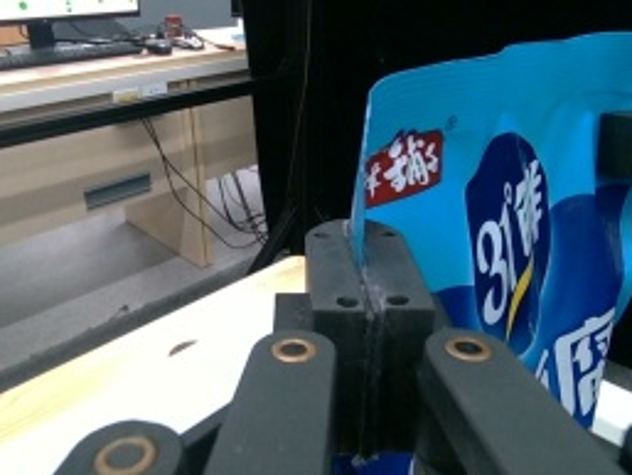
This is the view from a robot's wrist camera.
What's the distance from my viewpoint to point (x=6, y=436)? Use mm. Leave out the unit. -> 479
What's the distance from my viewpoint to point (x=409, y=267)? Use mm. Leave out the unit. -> 96
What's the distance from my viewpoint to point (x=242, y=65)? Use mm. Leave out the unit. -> 1658
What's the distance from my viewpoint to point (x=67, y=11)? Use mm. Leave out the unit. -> 1584
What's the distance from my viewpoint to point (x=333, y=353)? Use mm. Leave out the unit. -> 71
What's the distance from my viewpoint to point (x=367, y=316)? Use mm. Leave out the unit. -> 82
